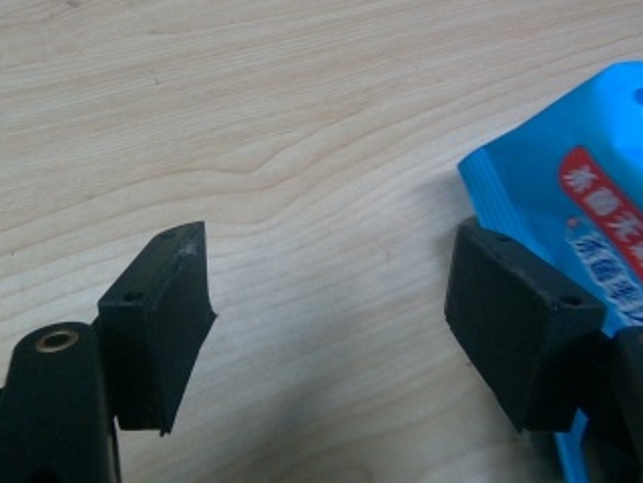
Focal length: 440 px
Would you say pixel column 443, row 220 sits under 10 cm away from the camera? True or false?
false
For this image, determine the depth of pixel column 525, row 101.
20.3 cm
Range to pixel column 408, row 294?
15.5 cm
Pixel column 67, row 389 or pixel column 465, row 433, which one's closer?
pixel column 67, row 389
